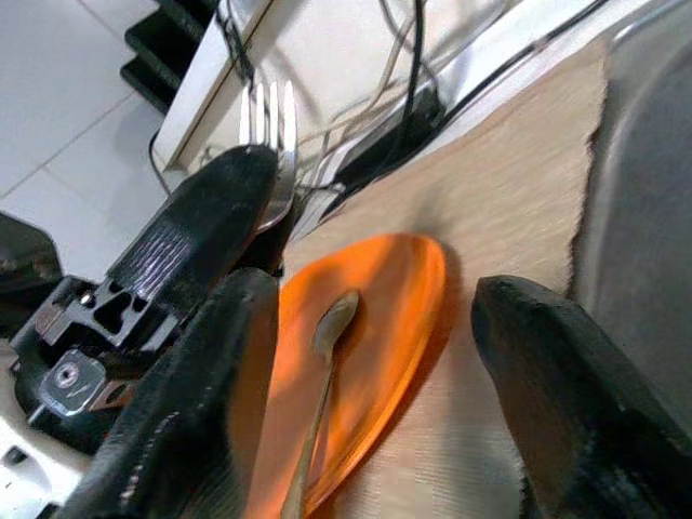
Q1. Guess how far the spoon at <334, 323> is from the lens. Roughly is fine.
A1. 11 inches.

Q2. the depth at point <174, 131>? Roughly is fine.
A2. 27 inches.

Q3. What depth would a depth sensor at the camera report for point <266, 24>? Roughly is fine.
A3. 19 inches.

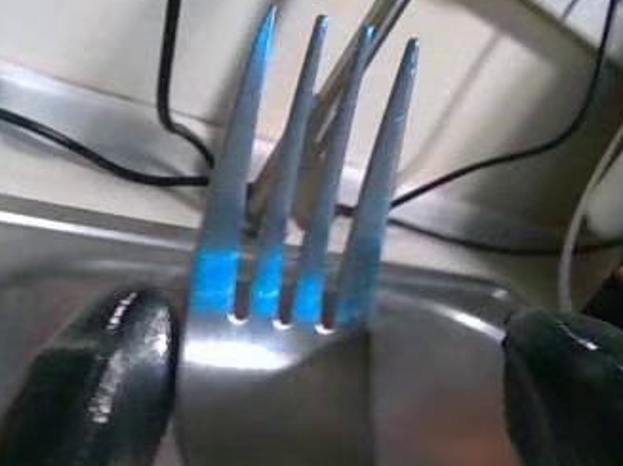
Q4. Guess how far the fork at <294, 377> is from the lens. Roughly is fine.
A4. 4 inches.

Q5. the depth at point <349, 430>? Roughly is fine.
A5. 4 inches.

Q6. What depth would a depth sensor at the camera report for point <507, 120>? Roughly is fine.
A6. 27 inches.

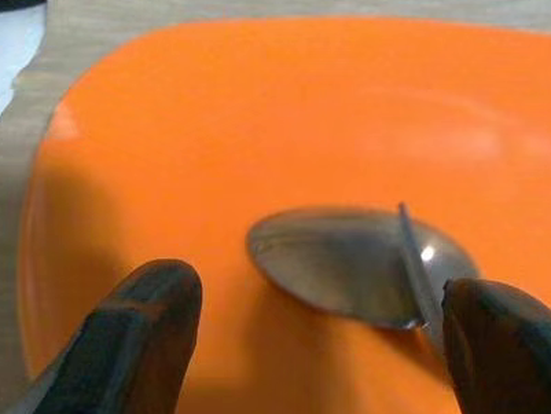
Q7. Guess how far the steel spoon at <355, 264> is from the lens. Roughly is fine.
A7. 6 inches.

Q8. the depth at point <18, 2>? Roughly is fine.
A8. 11 inches.

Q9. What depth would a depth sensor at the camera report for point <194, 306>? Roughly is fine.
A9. 4 inches.

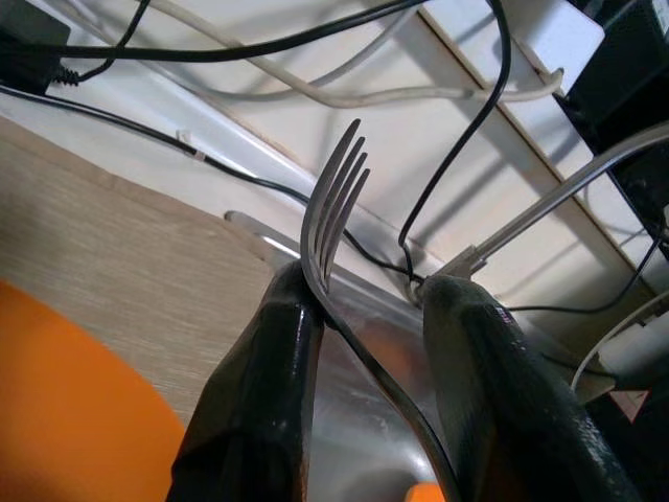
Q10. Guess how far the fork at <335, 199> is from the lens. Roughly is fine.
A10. 4 inches.

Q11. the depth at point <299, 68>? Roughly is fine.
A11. 14 inches.

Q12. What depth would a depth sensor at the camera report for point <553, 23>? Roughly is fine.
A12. 13 inches.

